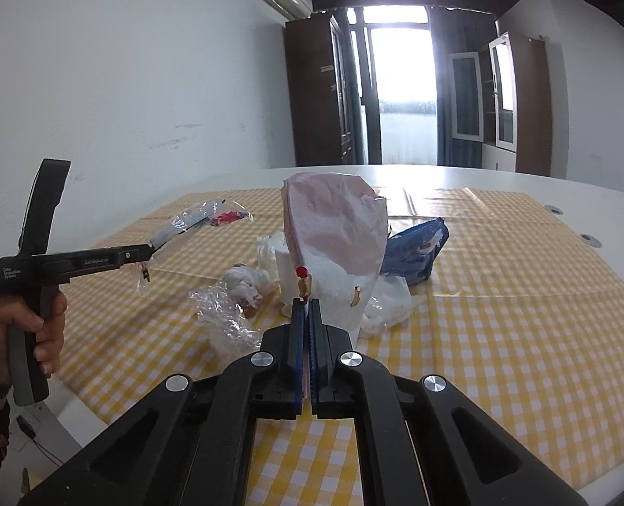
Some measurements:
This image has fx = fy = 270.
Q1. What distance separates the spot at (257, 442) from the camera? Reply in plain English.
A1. Maybe 0.169 m.

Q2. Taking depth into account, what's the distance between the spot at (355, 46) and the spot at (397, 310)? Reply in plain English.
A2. They're about 3.627 m apart.

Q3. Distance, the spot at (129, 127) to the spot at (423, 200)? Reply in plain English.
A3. Close to 1.016 m.

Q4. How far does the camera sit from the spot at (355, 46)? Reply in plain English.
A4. The camera is 2.678 m from the spot at (355, 46).

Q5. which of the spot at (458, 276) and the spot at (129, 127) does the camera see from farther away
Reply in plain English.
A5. I'd go with the spot at (129, 127).

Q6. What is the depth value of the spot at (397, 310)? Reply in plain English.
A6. Looks like 0.270 m.

